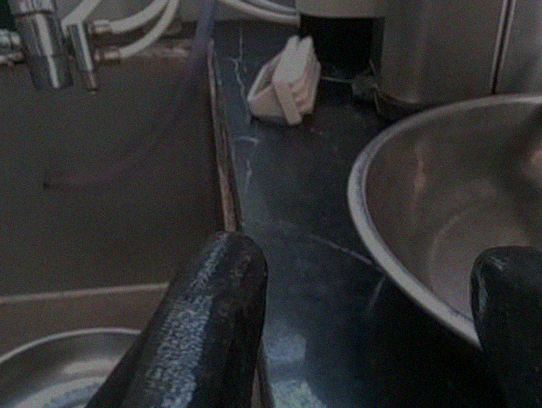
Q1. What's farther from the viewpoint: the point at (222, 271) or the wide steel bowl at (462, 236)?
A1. In this photo, of the point at (222, 271) and the wide steel bowl at (462, 236), the more distant one is the wide steel bowl at (462, 236).

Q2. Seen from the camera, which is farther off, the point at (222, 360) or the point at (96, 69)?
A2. Comparing the point at (96, 69) and the point at (222, 360), the more distant object is the point at (96, 69).

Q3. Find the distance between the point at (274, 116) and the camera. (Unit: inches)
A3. The point at (274, 116) is at a depth of 12.4 inches.

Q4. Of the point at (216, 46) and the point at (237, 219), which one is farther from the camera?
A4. From the camera's viewpoint, the farther of the point at (237, 219) and the point at (216, 46) is the point at (216, 46).

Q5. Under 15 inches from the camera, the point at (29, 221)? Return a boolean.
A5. False

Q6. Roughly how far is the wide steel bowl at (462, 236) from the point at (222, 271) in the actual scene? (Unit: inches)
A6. The 3D distance between the wide steel bowl at (462, 236) and the point at (222, 271) comes to 5.6 inches.

